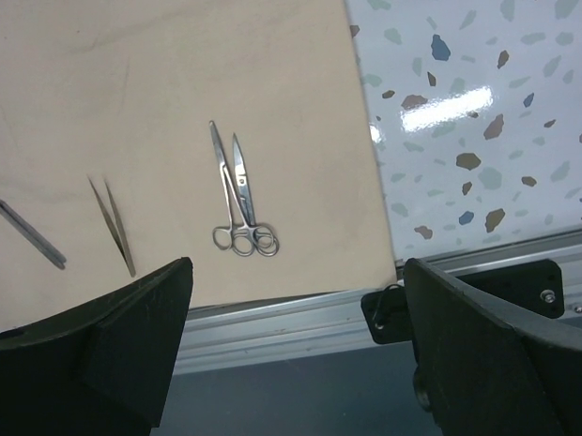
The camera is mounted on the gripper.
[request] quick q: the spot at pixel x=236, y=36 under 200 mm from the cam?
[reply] No.
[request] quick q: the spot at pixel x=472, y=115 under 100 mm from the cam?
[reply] No.
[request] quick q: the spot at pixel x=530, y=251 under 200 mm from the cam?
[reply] No.
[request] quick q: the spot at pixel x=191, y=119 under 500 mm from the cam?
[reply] Yes.
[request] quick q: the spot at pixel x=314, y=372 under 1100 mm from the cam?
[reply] Yes.
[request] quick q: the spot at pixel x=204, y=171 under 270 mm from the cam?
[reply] No.
